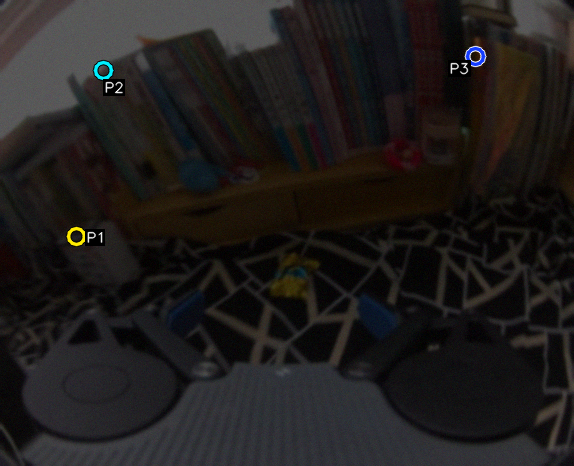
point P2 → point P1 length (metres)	0.256
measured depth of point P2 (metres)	0.268
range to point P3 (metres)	0.208
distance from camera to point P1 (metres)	0.331
